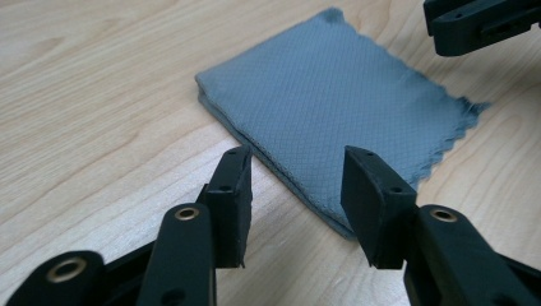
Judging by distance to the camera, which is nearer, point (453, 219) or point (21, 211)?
point (453, 219)

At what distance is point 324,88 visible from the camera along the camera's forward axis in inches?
6.52

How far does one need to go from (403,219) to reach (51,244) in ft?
0.42

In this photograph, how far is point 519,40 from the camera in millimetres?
220

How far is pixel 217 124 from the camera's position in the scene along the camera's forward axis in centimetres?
14.8

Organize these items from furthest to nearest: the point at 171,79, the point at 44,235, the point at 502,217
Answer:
the point at 171,79
the point at 502,217
the point at 44,235

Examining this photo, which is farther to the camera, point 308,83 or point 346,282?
point 308,83

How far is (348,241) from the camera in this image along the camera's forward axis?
0.394 feet

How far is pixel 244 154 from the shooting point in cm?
9.3

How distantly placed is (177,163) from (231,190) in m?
0.07

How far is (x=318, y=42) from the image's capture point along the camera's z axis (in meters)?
0.19

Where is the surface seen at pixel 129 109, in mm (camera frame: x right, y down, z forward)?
(-76, -24, 148)

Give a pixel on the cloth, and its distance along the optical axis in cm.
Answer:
(331,96), 16.3 cm

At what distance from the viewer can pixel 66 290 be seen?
0.05 m

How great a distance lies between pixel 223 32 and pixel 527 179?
0.20 m

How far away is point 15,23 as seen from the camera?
176 millimetres

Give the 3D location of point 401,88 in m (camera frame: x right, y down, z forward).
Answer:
(0.081, -0.040, 0.172)

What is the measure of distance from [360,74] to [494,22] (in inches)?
2.69
